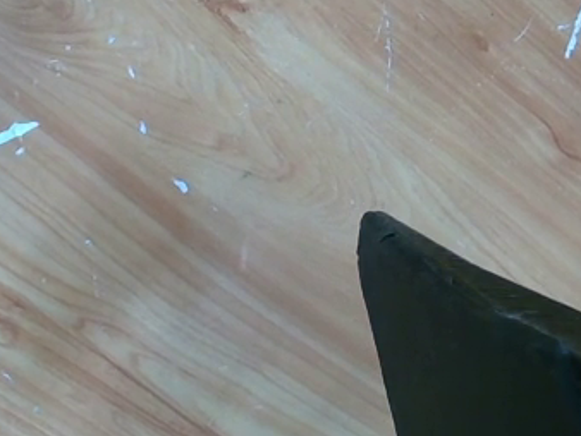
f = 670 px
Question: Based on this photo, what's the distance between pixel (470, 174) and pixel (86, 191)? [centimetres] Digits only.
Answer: 15.9

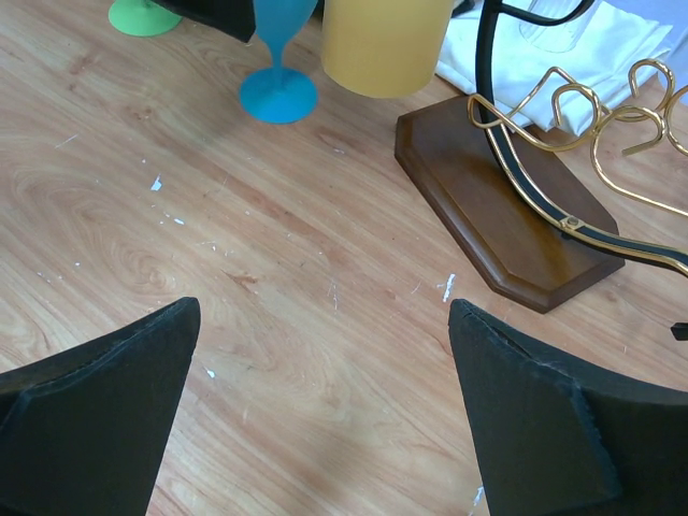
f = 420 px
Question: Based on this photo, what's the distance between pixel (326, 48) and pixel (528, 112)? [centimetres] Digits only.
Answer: 21.1

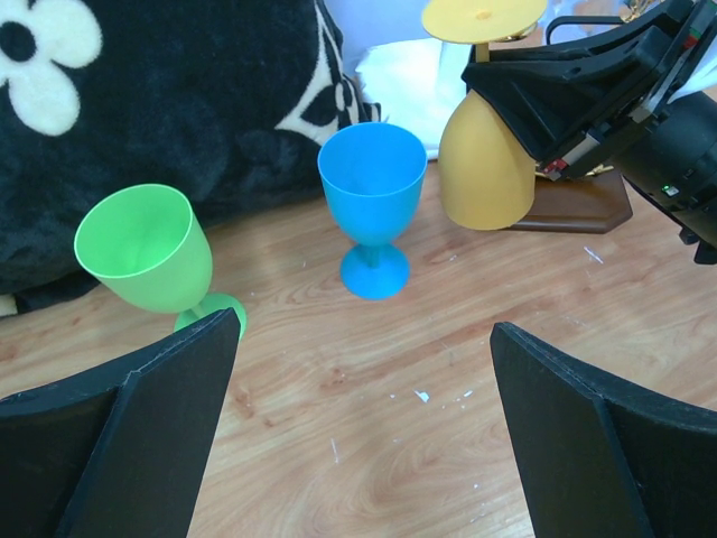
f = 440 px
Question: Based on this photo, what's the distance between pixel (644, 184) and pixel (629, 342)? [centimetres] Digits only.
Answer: 22.8

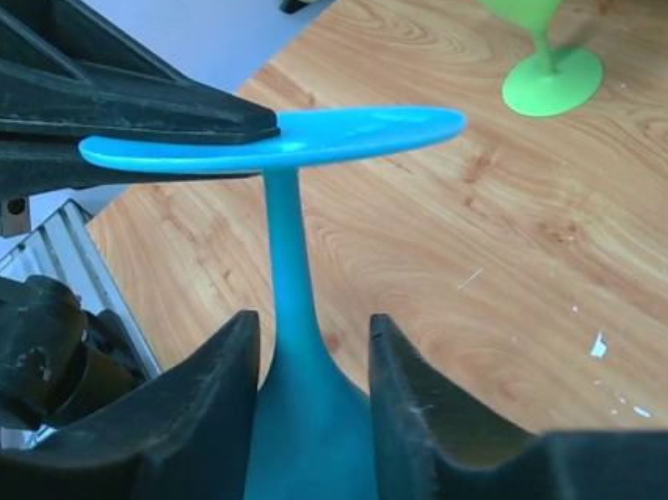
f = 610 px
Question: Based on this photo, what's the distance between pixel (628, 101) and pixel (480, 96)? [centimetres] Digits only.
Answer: 11.4

